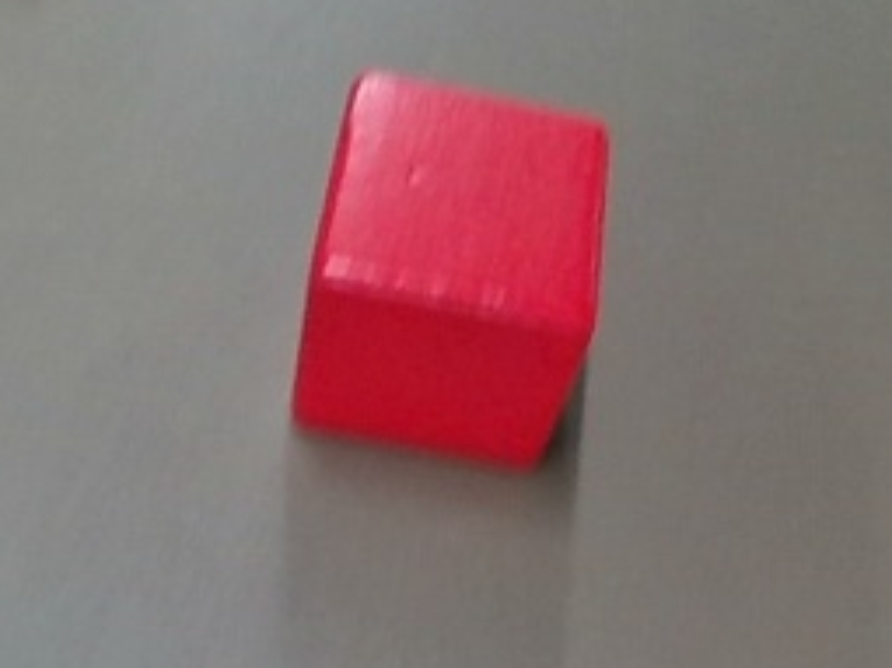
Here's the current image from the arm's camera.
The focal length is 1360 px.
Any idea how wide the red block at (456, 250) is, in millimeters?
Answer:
That'd be about 48 mm.
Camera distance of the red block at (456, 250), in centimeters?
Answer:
Approximately 23.0 cm.
